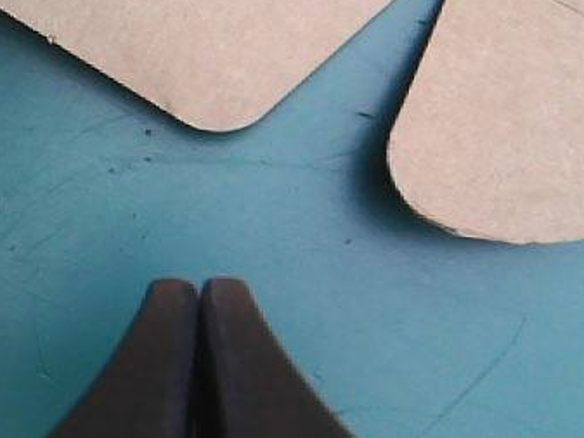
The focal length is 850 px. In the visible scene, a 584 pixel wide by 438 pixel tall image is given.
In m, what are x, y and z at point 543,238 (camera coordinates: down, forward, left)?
(0.004, 0.251, -0.069)

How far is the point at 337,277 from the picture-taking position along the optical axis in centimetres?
26.2

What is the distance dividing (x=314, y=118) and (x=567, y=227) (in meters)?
0.08

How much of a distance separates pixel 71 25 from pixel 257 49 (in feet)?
0.17

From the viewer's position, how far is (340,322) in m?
0.26

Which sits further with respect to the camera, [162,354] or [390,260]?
[390,260]

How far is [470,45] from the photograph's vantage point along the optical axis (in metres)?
0.25

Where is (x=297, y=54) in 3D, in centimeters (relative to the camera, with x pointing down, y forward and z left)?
(-4.7, 24.4, -0.2)

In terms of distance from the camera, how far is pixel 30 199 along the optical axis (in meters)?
0.24

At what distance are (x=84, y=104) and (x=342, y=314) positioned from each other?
0.324 ft

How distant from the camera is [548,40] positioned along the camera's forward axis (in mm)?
256

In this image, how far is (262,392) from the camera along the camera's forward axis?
91 millimetres

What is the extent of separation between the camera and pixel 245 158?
25.7 centimetres

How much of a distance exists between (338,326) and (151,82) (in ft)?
0.30

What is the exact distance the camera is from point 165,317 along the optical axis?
105 mm

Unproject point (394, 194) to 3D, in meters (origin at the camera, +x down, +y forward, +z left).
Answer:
(-0.008, 0.266, -0.031)

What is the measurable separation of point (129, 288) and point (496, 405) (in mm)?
113

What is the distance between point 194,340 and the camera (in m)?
0.10

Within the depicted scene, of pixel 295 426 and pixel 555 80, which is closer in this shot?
pixel 295 426

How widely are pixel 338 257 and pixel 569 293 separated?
7.0 centimetres

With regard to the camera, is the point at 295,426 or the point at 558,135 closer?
the point at 295,426
